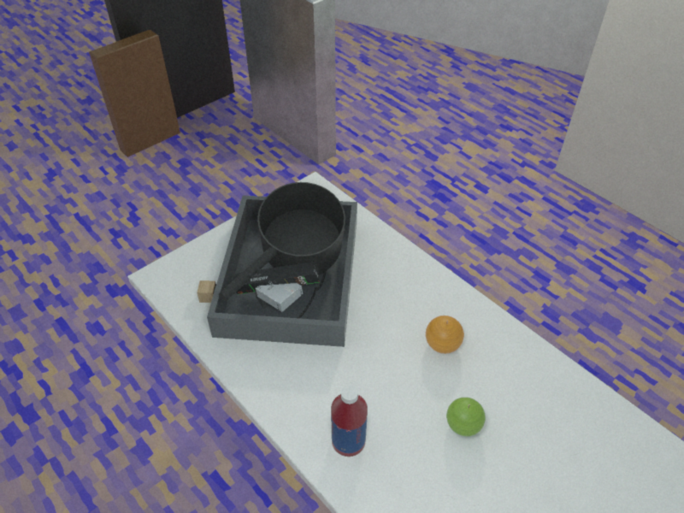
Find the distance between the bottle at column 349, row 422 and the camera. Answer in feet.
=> 3.7
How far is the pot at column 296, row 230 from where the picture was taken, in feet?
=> 5.0
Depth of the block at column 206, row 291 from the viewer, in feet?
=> 4.7
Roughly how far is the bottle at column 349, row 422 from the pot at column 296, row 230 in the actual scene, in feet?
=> 1.9
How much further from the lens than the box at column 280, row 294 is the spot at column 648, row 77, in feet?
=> 2.8
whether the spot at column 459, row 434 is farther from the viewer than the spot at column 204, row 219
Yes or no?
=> no
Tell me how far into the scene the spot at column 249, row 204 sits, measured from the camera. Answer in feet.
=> 5.3
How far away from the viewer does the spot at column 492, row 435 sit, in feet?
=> 4.1
